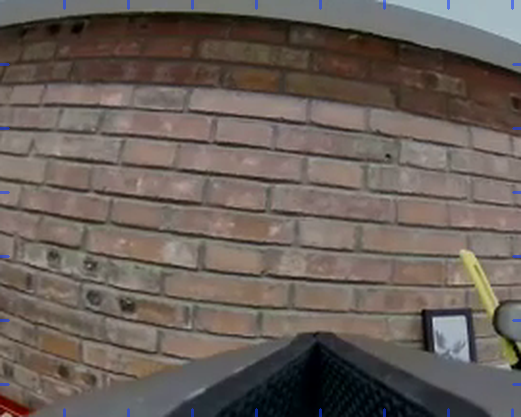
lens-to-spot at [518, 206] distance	49.6 cm
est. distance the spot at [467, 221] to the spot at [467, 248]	5.7 cm
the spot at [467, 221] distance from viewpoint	50.4 cm
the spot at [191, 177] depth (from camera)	54.5 cm
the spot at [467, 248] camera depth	50.2 cm
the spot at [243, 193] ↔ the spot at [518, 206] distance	60.5 cm
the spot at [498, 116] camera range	50.6 cm
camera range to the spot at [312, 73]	53.7 cm
